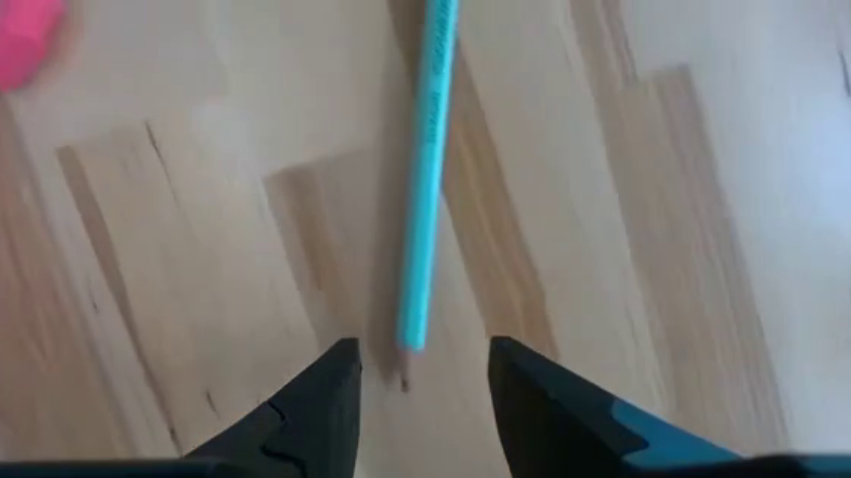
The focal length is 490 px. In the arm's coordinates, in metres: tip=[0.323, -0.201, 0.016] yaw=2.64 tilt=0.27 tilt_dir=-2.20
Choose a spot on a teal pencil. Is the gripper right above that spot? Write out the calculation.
Teal pencil: pixel (420, 191)
Spot straight below the gripper: (420, 336)
Error right in the picture ~ -0.001 m
Error up in the picture ~ 0.038 m
Picture right, in the arm's axes = (cos(yaw), sin(yaw)) = (cos(2.64), sin(2.64)) = (-0.877, 0.481)
Picture up, in the arm's axes = (-sin(yaw), cos(yaw)) = (-0.481, -0.877)
Move = error right * picture right + error up * picture up = -0.001 * (-0.877, 0.481) + 0.038 * (-0.481, -0.877) = (-0.017, -0.034) m
Target = tip + move = (0.323, -0.201) + (-0.017, -0.034) = (0.306, -0.235) m
Distance to move = sqrt((-0.017)**2 + (-0.034)**2) = 0.038 m
Lined up (within 0.02 m)? 0.038 >= 0.02, so no
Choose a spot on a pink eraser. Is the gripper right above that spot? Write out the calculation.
Pink eraser: pixel (17, 43)
Spot straight below the gripper: (420, 336)
Error right in the picture ~ -0.096 m
Error up in the picture ~ 0.072 m
Picture right, in the arm's axes = (cos(yaw), sin(yaw)) = (cos(2.64), sin(2.64)) = (-0.877, 0.481)
Picture up, in the arm's axes = (-sin(yaw), cos(yaw)) = (-0.481, -0.877)
Move = error right * picture right + error up * picture up = -0.096 * (-0.877, 0.481) + 0.072 * (-0.481, -0.877) = (0.050, -0.109) m
Target = tip + move = (0.323, -0.201) + (0.050, -0.109) = (0.373, -0.310) m
Distance to move = sqrt(0.050**2 + (-0.109)**2) = 0.120 m
Lined up (within 0.02 m)? 0.120 >= 0.02, so no
